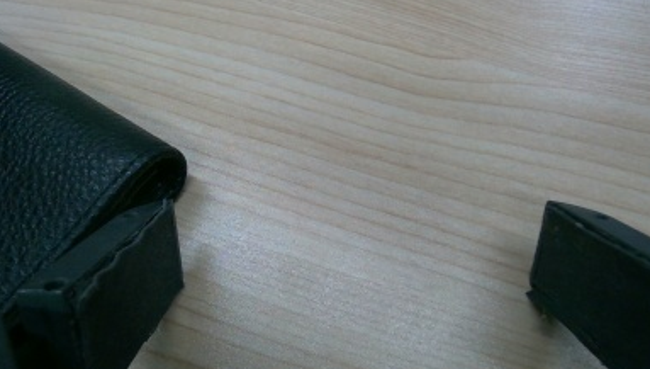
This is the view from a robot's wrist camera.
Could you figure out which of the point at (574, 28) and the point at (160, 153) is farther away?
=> the point at (574, 28)
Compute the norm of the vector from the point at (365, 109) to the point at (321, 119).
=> 1.5 centimeters
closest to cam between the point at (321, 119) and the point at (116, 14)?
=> the point at (321, 119)
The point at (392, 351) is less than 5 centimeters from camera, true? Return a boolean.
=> false
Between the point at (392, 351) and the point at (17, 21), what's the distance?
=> 17.8 centimeters
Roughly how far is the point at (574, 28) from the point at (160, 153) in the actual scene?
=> 15.3 centimeters
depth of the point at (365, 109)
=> 12.2 centimeters
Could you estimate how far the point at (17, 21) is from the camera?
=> 14.2 centimeters
